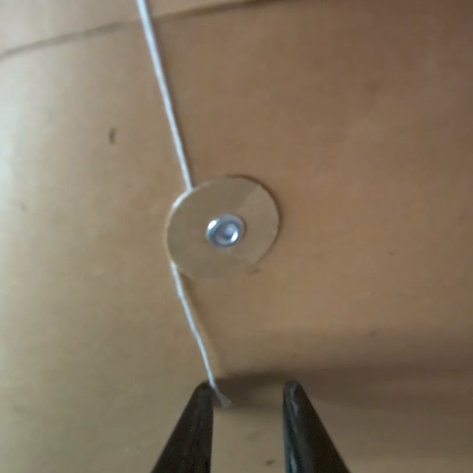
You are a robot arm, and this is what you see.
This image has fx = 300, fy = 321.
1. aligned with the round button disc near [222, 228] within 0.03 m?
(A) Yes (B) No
B
